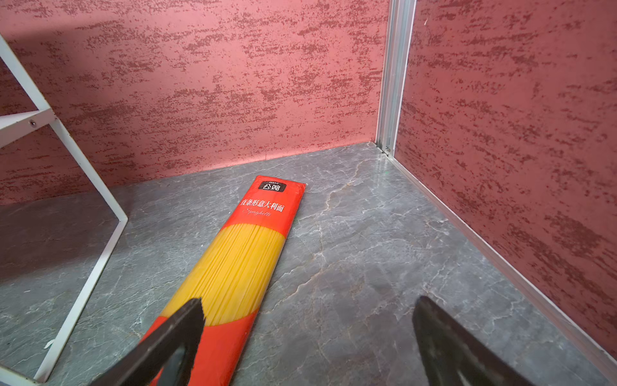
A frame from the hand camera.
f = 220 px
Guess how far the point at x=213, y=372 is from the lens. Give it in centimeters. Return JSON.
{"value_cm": 16.0}
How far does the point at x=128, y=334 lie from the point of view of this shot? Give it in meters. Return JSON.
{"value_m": 0.207}
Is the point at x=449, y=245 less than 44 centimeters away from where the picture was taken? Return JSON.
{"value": true}
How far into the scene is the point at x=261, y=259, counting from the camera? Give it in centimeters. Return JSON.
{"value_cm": 23.4}
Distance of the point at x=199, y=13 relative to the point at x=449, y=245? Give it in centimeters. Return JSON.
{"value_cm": 46.7}
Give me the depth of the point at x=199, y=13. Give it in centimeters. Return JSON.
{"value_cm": 33.7}
